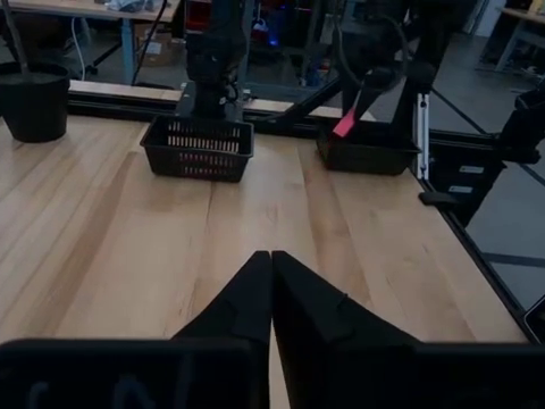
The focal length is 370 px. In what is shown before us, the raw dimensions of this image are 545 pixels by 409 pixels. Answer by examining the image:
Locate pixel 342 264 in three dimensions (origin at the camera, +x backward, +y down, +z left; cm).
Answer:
(-43.3, 6.9, -8.0)

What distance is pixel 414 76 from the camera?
653mm

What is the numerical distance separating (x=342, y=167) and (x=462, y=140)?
0.296 m

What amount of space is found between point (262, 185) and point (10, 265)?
13.10 inches

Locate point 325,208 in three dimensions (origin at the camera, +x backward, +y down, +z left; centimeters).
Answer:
(-52.2, 0.6, -7.2)

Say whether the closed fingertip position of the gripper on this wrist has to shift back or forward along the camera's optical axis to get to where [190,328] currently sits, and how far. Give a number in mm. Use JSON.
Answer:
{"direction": "back", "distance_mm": 48}

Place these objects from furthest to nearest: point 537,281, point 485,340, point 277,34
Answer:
point 277,34
point 537,281
point 485,340

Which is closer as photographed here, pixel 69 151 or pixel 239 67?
pixel 69 151

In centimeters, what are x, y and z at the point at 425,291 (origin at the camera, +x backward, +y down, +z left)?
(-41.6, 9.6, -16.7)

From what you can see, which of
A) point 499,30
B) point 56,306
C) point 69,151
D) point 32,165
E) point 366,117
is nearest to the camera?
point 56,306

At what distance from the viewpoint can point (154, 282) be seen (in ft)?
1.198

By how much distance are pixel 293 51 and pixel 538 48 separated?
10.080 ft

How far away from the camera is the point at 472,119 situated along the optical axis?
3216mm

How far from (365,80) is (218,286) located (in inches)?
14.32

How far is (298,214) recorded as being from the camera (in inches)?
19.75

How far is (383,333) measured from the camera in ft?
0.203

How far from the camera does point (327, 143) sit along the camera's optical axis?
600 millimetres

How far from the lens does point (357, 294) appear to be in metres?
0.397

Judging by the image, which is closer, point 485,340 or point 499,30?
point 485,340

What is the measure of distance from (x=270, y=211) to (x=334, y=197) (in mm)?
109

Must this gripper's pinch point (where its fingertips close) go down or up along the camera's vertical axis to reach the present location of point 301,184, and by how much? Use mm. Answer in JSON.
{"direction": "up", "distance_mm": 50}

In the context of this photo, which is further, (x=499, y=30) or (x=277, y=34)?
(x=499, y=30)

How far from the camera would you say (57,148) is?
55.1 centimetres

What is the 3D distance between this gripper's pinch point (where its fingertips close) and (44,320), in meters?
0.297

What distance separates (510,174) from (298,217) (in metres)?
2.698

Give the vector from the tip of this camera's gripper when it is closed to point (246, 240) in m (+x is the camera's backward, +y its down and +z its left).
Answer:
(-0.331, 0.023, 0.032)

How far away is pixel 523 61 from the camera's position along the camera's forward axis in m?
4.754
